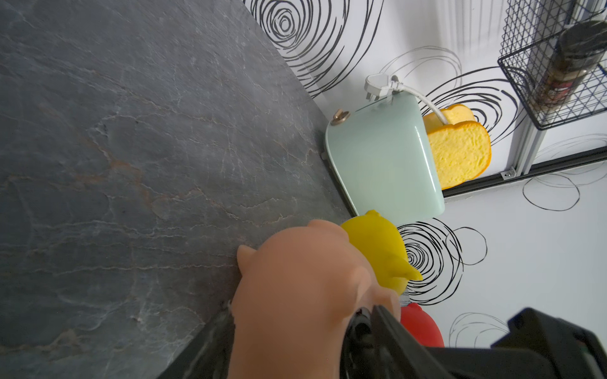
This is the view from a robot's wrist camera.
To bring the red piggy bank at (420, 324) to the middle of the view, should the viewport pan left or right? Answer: right
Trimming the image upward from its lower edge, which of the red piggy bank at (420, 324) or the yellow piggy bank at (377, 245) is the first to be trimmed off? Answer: the red piggy bank
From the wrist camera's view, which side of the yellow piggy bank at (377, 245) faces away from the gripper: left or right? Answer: right
